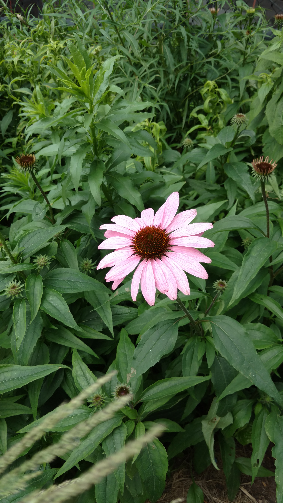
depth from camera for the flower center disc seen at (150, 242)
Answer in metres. 0.382
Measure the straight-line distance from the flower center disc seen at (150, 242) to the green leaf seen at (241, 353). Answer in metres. 0.133
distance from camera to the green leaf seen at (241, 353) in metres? 0.401
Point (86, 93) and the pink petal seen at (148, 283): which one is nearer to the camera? pink petal seen at (148, 283)
